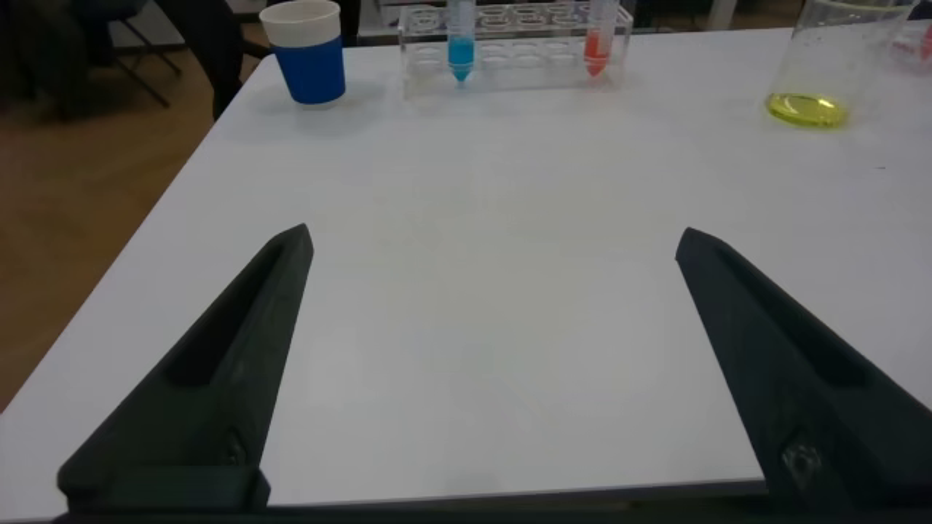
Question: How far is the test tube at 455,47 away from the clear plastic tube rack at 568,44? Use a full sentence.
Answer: The distance of the test tube at 455,47 from the clear plastic tube rack at 568,44 is about 7.0 inches.

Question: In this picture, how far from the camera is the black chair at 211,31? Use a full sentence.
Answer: Seen from the camera, the black chair at 211,31 lies at a depth of 31.9 inches.

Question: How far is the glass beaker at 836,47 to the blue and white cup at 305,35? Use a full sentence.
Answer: Between the glass beaker at 836,47 and the blue and white cup at 305,35, the distance is 18.4 inches.

